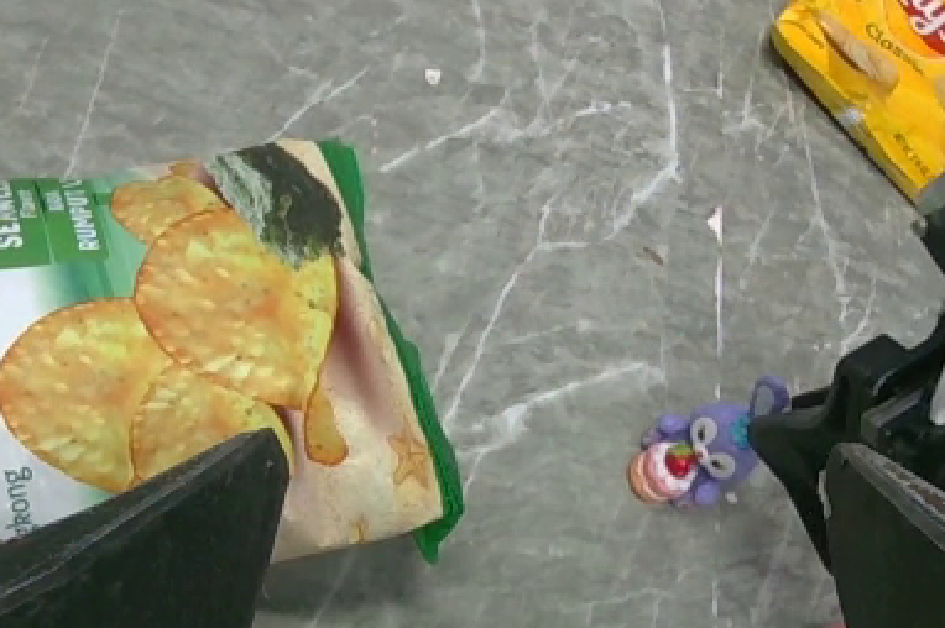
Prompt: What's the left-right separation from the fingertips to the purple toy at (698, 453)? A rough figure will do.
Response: Right by 5 cm.

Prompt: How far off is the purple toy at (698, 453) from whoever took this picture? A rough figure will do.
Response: 43 cm.

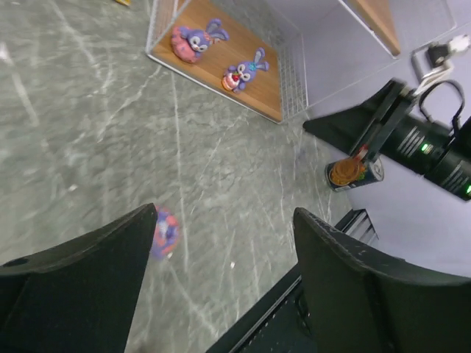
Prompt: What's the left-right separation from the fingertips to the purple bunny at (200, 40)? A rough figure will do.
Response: Left by 5 cm.

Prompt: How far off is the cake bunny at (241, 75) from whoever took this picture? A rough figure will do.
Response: 50 cm.

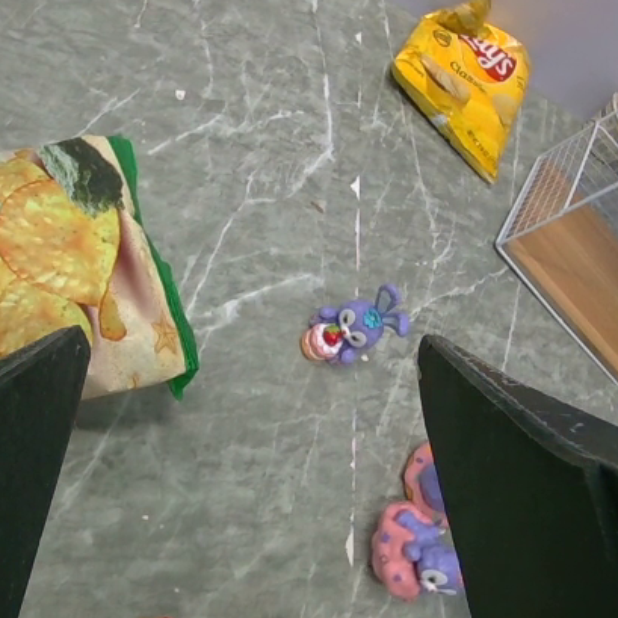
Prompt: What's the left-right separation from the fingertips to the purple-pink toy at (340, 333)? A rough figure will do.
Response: Right by 5 cm.

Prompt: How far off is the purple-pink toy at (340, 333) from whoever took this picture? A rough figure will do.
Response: 43 cm.

